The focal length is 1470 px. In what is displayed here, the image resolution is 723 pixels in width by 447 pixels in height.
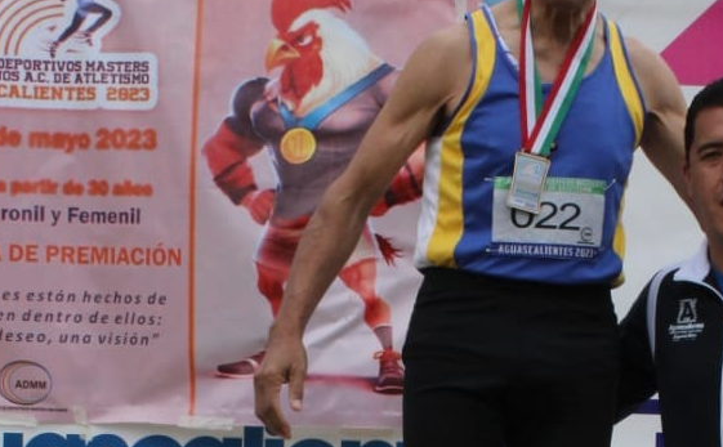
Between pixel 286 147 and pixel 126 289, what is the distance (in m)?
0.56

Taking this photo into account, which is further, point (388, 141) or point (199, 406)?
point (199, 406)

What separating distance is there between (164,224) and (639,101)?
154cm

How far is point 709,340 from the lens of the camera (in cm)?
237

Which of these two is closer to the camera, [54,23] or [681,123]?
[681,123]

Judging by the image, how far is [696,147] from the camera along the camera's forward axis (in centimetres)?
242

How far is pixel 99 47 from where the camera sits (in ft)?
12.7

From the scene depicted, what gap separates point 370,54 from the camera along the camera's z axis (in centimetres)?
383

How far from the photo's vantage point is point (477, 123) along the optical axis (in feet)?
8.78

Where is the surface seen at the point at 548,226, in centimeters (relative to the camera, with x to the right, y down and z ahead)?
(34, 0, 264)

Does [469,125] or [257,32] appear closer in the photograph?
[469,125]

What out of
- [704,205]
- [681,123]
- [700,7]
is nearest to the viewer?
[704,205]

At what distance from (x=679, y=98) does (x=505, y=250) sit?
0.51 meters

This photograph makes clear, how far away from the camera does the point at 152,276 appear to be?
3870 mm

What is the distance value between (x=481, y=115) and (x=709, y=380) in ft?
2.15

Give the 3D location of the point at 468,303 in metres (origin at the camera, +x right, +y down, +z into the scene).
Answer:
(0.20, 0.15, 2.67)

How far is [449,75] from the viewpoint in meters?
2.70

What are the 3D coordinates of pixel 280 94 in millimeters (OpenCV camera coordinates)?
(-210, -335, 3837)

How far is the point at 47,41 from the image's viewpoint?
3878 millimetres

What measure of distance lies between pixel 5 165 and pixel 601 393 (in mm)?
1890

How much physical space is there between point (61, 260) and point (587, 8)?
1.73 m

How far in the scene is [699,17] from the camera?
3785 millimetres

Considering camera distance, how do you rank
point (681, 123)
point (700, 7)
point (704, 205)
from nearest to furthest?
point (704, 205) < point (681, 123) < point (700, 7)
